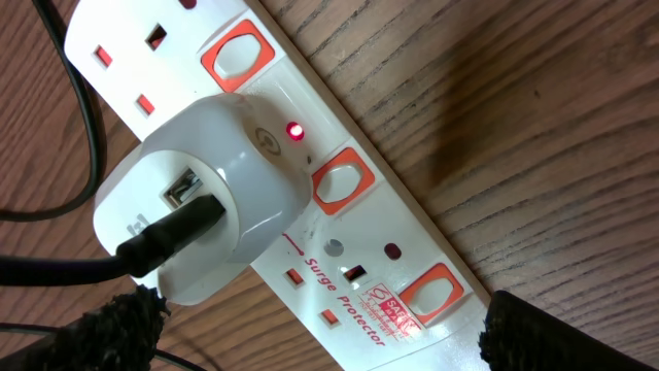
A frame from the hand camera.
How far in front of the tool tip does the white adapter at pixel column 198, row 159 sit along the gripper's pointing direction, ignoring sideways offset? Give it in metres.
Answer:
0.010 m.
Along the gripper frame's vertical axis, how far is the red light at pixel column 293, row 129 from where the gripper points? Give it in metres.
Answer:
0.041 m up.
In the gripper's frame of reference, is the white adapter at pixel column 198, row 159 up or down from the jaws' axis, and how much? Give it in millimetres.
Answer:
41 mm up.
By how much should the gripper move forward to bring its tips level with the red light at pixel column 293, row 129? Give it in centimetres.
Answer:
4.0 cm.
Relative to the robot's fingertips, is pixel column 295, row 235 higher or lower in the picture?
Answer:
Higher.
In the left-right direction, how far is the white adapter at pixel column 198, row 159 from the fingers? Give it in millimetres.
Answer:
33 mm to the left.
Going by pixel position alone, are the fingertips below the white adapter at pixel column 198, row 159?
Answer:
Yes.
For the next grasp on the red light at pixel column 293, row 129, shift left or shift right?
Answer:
Left.
